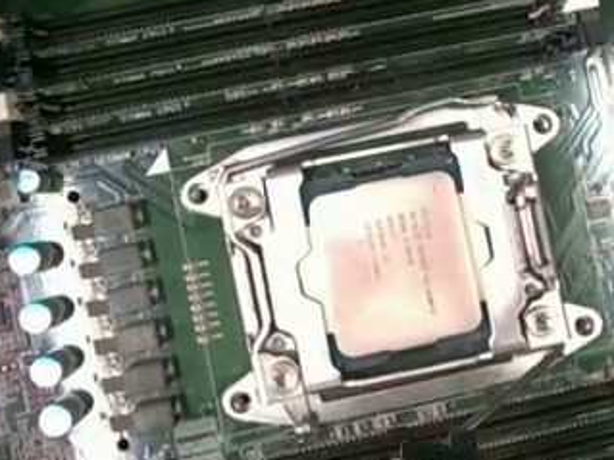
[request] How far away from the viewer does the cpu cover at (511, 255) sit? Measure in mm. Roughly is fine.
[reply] 197
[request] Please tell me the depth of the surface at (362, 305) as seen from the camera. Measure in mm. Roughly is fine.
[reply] 198
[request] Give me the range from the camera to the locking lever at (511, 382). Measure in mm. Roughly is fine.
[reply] 203
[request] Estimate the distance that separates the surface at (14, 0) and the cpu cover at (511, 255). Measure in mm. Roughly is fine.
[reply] 147
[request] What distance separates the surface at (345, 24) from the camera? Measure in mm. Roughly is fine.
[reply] 202
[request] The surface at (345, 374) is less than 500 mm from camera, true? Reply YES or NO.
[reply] YES
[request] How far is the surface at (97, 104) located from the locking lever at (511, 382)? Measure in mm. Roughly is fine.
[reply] 132
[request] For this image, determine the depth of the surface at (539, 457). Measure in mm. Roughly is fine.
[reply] 200
